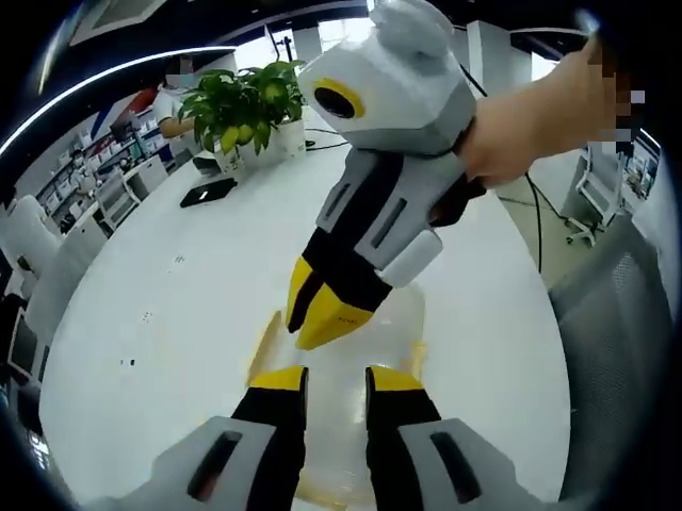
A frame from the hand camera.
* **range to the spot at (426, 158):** 91 millimetres
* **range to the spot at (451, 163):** 83 millimetres
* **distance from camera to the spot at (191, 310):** 265 millimetres
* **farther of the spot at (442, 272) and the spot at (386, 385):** the spot at (442, 272)
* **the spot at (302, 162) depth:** 542 millimetres
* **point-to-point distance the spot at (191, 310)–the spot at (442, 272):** 342 millimetres
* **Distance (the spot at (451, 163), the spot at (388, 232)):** 43 millimetres
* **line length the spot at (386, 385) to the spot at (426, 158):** 104 millimetres
